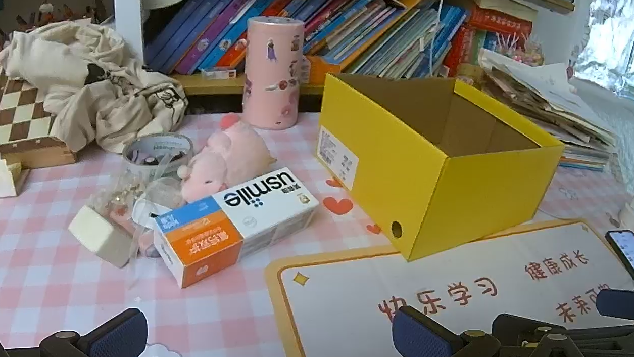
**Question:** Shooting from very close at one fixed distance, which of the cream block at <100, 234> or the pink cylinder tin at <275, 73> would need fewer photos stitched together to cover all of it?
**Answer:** the cream block

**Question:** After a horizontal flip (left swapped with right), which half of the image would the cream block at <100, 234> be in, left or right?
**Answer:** right

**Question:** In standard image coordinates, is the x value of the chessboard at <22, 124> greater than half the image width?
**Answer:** no

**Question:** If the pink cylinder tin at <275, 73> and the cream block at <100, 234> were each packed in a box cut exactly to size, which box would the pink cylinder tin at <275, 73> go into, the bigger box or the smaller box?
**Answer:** the bigger box

